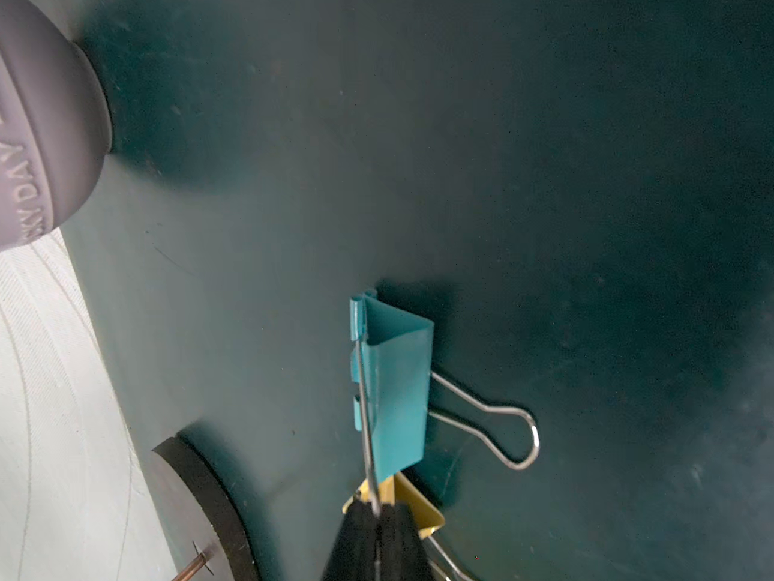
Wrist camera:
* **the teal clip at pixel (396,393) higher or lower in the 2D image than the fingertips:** higher
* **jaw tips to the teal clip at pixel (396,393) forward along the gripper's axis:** 2.8 centimetres
